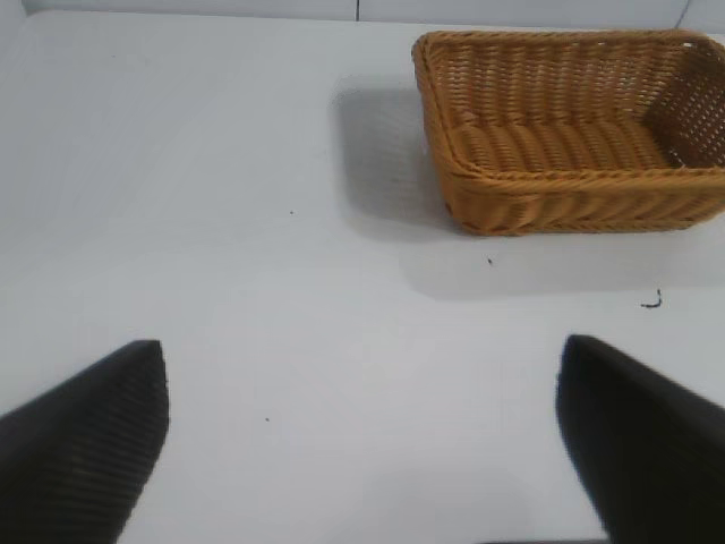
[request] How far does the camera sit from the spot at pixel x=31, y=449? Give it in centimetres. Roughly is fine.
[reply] 8 centimetres
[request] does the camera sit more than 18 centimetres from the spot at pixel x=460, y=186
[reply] Yes
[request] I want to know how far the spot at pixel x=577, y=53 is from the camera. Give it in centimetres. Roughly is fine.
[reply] 53 centimetres
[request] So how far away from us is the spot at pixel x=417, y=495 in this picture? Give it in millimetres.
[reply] 351 millimetres
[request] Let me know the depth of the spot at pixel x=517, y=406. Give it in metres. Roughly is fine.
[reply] 0.39 metres
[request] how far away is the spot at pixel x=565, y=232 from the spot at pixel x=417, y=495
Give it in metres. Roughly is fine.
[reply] 0.25 metres
